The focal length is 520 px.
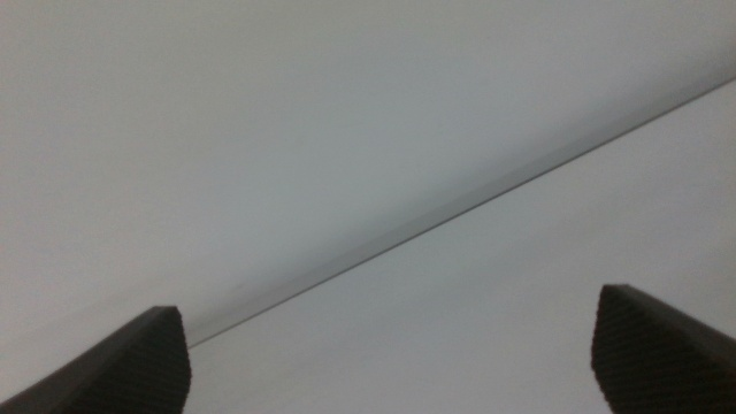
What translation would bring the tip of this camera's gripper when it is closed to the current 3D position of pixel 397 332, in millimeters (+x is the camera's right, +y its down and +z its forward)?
(29, 115, 484)

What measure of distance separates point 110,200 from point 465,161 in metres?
0.456

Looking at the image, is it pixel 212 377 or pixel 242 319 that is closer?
pixel 212 377

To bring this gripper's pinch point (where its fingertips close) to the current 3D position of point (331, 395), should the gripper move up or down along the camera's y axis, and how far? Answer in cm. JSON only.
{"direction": "down", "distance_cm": 17.1}

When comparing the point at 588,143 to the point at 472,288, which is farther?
the point at 588,143

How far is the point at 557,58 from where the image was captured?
2.317ft

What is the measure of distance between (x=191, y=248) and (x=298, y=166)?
16.8 centimetres

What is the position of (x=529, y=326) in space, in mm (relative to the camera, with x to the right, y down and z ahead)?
(176, 131, 571)

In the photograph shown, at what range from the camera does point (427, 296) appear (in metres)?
0.635

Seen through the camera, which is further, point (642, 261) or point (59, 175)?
point (642, 261)

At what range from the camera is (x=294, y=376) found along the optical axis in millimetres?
587

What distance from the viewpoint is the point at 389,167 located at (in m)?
0.693

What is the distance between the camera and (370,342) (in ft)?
1.968

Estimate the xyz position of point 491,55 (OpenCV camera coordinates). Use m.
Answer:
(0.156, -0.191, 0.661)

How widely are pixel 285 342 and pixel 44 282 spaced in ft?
0.915

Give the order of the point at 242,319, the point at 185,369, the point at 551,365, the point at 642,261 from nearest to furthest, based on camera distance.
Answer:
the point at 185,369
the point at 551,365
the point at 642,261
the point at 242,319

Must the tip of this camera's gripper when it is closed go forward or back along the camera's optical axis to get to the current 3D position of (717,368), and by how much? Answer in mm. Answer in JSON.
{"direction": "back", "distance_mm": 40}

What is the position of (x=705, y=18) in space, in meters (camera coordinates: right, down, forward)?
(0.505, -0.282, 0.781)

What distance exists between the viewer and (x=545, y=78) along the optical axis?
0.718 meters

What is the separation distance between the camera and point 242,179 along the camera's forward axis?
616 millimetres

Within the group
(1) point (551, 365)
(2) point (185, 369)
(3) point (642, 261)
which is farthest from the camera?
(3) point (642, 261)

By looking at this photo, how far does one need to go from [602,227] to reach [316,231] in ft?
1.191

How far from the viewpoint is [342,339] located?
2.000 ft

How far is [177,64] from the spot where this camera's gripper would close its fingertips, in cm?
47.2

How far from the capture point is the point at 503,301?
1.980 ft

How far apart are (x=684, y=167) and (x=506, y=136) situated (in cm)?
22.8

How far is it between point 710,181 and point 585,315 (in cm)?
25.7
